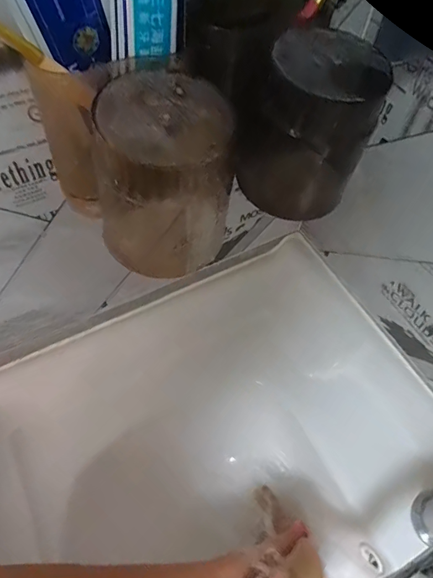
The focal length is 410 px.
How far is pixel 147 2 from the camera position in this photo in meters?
0.207

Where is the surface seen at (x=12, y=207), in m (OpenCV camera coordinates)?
(-0.153, -0.061, 0.309)

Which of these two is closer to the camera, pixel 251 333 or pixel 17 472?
pixel 17 472

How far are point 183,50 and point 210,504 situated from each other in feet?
1.593

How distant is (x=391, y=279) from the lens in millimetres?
440

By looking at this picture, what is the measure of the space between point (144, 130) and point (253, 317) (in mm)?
367

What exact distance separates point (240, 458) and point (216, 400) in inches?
3.15

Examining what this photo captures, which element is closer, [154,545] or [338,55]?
[338,55]

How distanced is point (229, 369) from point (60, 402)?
203 millimetres

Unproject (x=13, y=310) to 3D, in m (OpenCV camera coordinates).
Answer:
(-0.197, 0.021, 0.401)

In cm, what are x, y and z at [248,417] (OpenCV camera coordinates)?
(4.1, 16.6, 53.3)

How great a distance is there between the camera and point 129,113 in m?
0.196

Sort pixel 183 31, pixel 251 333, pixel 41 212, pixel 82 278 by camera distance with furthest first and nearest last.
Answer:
pixel 251 333, pixel 82 278, pixel 41 212, pixel 183 31

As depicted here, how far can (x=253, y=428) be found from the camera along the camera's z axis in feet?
1.743

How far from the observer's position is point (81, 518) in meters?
0.453

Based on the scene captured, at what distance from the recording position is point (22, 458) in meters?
0.428

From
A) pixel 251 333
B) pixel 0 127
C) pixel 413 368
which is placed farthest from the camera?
pixel 251 333

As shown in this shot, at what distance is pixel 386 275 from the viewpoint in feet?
1.451

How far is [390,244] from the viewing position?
42.0 cm

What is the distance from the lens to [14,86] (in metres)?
0.244

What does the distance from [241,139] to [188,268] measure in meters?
0.099

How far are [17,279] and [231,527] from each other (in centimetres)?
38.1

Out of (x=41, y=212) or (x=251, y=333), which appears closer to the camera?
(x=41, y=212)
